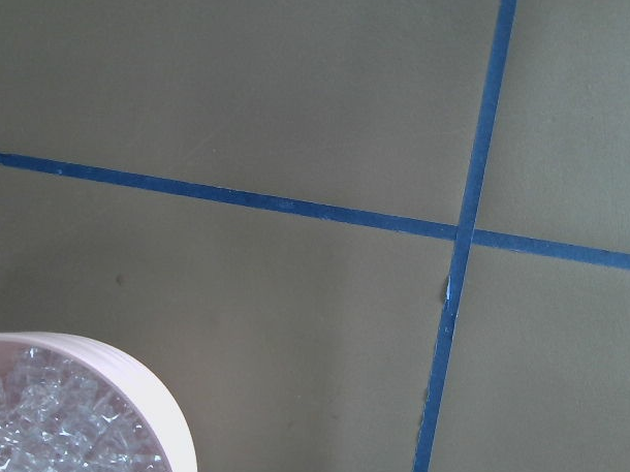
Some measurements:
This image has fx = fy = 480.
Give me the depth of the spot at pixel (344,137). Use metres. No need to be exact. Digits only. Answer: 0.33
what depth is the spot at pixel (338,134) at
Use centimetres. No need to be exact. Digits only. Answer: 33
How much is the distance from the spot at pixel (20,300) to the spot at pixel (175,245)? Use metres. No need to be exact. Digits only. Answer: 0.13
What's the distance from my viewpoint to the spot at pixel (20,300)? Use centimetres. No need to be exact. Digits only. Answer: 35
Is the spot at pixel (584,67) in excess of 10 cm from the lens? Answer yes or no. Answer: yes
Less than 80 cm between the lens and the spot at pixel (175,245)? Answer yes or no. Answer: yes
